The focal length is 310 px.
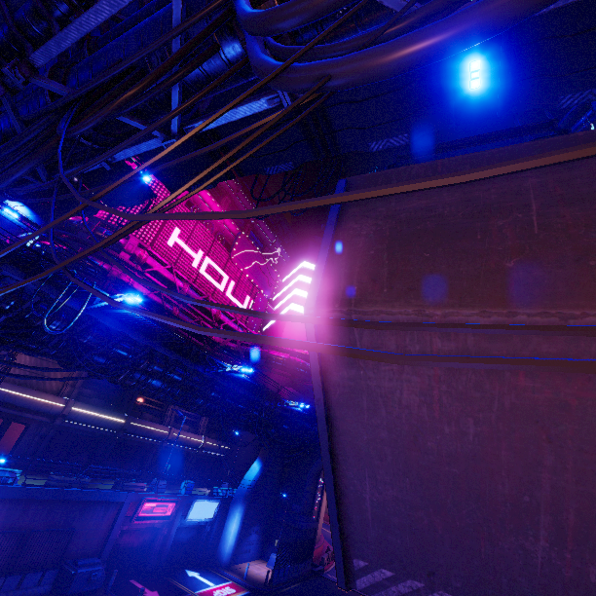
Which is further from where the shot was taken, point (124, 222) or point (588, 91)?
point (124, 222)

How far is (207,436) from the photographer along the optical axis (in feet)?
118

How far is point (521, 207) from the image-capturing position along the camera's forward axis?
12.4ft

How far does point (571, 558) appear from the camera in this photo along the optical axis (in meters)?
3.54

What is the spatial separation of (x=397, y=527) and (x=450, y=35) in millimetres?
5616

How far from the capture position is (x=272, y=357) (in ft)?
104

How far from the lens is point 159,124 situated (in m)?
3.86

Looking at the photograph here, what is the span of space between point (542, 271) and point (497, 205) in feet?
3.63

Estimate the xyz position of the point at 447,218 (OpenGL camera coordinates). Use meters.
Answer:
(2.03, 1.08, -4.17)

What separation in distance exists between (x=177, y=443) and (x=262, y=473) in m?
8.91

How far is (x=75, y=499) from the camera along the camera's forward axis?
18.3 m

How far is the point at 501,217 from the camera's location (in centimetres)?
384

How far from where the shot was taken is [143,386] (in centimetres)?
1727

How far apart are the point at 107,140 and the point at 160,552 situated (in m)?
28.4

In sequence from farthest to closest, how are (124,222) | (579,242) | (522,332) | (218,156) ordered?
(124,222) → (218,156) → (579,242) → (522,332)

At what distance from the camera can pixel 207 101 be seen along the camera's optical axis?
22.1 ft

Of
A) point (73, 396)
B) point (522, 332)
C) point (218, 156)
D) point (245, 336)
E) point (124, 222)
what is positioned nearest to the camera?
point (522, 332)

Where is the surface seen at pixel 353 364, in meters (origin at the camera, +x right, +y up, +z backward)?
(0.76, -0.90, -4.23)

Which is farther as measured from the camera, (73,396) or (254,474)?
(254,474)

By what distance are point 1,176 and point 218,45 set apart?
4322mm

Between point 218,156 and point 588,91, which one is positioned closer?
point 588,91

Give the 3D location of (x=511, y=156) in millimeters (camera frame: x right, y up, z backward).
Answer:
(2973, 1975, -4252)

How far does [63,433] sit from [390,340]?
2857cm
